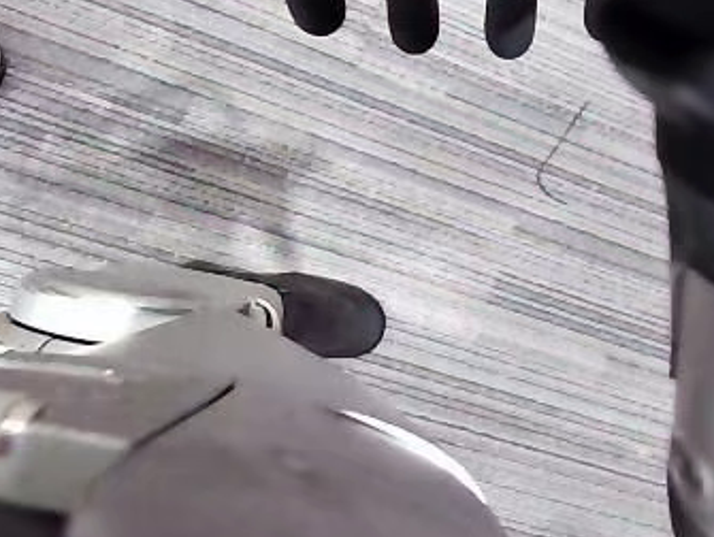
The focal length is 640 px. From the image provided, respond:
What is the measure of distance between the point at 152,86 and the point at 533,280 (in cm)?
38.0

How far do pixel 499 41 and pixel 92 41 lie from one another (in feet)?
1.582

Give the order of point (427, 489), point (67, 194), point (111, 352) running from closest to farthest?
1. point (427, 489)
2. point (111, 352)
3. point (67, 194)

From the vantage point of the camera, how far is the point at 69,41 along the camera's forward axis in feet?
1.883

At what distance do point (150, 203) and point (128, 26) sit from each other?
0.500 ft

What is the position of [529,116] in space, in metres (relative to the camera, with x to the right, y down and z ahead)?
(0.169, -0.150, 0.606)

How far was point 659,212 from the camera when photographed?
0.615 m

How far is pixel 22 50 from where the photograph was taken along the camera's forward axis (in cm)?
57.2

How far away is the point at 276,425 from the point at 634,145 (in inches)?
22.85

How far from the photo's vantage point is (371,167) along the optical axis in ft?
1.946

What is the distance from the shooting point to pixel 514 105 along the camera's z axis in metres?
0.604

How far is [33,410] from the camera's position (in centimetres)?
13.1

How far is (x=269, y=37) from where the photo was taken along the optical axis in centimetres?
58.6

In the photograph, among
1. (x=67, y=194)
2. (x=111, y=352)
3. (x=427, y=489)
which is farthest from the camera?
(x=67, y=194)

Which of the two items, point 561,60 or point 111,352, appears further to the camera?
point 561,60

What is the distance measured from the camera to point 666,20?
5.6 cm

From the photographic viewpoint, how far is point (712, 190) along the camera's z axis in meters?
0.062

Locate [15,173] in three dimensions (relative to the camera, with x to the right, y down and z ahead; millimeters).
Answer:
(-266, -79, 572)

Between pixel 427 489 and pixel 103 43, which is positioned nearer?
pixel 427 489

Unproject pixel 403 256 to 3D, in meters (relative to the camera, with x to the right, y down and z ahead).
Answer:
(0.044, -0.011, 0.595)

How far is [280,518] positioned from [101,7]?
57.4cm

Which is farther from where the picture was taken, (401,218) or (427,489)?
(401,218)

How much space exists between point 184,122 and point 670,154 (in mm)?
557
